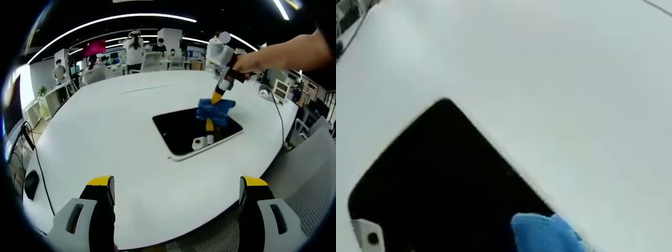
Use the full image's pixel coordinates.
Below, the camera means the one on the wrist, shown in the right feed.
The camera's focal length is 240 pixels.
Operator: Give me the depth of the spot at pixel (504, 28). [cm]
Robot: 27.7
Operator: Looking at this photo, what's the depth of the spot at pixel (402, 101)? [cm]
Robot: 26.0
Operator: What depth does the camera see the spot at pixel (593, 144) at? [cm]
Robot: 17.3
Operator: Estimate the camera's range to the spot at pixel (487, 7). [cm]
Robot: 32.0
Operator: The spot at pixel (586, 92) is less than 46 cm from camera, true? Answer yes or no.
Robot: Yes
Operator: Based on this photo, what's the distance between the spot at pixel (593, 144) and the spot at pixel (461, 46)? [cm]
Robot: 19.9
